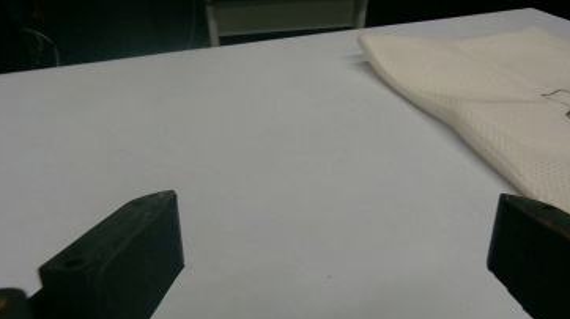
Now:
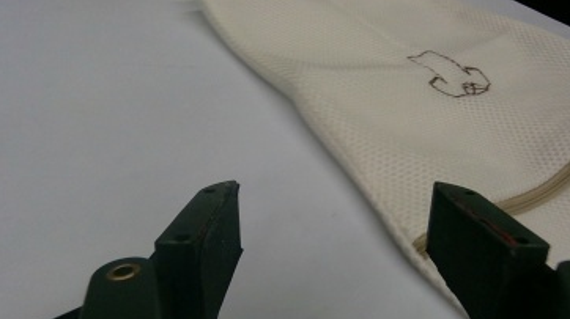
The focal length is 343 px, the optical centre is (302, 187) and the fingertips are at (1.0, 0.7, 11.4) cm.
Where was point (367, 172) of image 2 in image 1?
[526, 175]
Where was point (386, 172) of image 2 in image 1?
[542, 176]
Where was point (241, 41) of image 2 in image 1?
[404, 82]
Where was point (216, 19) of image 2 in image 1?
[381, 66]
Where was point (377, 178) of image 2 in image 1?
[534, 180]
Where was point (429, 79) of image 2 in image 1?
[565, 111]
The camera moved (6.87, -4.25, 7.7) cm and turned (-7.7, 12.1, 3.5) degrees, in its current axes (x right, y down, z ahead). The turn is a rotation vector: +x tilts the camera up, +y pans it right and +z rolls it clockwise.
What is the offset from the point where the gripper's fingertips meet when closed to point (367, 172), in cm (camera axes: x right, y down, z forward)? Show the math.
Match in image 1: (526, 175)
Lens distortion: small
Without the rotation = (526, 175) rotated by (7.7, -12.1, -3.5) degrees = (434, 121)
Disparity in x = 434 - 367 = 67 px
Pixels from centre = 434 - 302 = 132 px
Depth = (focal length * move right - pixels from centre * move ahead) / disparity = (343 * 6.87 - 132 * 7.7) / 67 = (2356.41 - 1016.4) / 67 = 1340.01 / 67 = 20.0 cm
Right of the camera = (x - centre x) * depth / focal length = (367 - 302) * 20.0 / 343 = 3.8 cm
Down from the camera = (y - centre y) * depth / focal length = (172 - 187) * 20.0 / 343 = -0.9 cm
Offset = (right, down, depth) - fingertips = (3.8, -0.9, 20.0) - (1.0, 0.7, 11.4) = (2.8, -1.6, 8.6) cm
Between the fingers? no
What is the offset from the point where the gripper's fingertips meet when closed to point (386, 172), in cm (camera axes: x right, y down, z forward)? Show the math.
Match in image 1: (542, 176)
Lens distortion: small
Without the rotation = (542, 176) rotated by (7.7, -12.1, -3.5) degrees = (447, 122)
Disparity in x = 447 - 386 = 61 px
Pixels from centre = 447 - 302 = 145 px
Depth = (focal length * move right - pixels from centre * move ahead) / disparity = (343 * 6.87 - 145 * 7.7) / 61 = (2356.41 - 1116.5) / 61 = 1239.91 / 61 = 20.3 cm
Right of the camera = (x - centre x) * depth / focal length = (386 - 302) * 20.3 / 343 = 5.0 cm
Down from the camera = (y - centre y) * depth / focal length = (172 - 187) * 20.3 / 343 = -0.9 cm
Offset = (right, down, depth) - fingertips = (5.0, -0.9, 20.3) - (1.0, 0.7, 11.4) = (4.0, -1.6, 8.9) cm
Between the fingers? no
